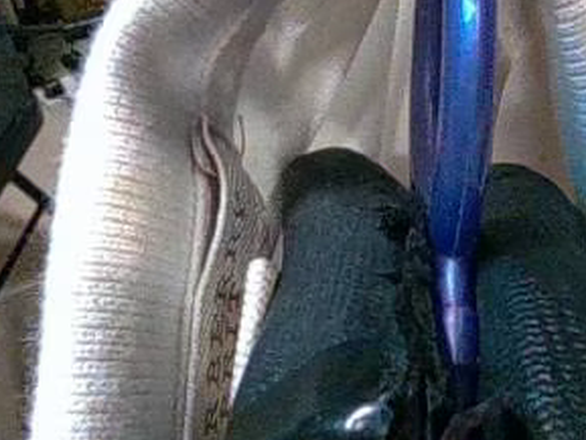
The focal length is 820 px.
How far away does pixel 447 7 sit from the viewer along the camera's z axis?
0.246 feet

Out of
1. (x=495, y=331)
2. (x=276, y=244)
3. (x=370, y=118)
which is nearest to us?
(x=495, y=331)

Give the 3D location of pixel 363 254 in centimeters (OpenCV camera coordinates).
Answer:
(0.6, 0.3, 7.2)

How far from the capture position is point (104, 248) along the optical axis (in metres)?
0.077

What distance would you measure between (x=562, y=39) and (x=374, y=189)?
0.088ft

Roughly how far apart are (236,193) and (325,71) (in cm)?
4.0

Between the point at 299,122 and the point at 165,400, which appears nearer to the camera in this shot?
the point at 165,400

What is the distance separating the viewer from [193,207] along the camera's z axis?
84 millimetres

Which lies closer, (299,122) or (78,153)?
(78,153)

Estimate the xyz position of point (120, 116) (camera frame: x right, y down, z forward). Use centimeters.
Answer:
(-1.6, -1.0, 7.8)

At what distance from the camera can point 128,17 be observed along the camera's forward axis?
0.077 meters

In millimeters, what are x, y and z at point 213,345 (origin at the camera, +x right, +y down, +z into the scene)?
(-8, 12, 84)

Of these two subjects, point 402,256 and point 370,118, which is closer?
point 402,256

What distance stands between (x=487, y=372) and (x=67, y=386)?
1.38 inches

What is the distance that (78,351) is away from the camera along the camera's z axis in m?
0.074

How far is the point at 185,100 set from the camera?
0.083m

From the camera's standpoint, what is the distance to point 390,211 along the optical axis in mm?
78

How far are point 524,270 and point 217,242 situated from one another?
31 millimetres

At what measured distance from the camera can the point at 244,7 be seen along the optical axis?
82 millimetres

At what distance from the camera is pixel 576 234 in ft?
0.253

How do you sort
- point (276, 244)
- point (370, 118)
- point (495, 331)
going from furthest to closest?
point (370, 118)
point (276, 244)
point (495, 331)

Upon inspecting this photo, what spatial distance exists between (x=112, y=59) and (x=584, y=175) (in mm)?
53

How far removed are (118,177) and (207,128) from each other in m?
0.013
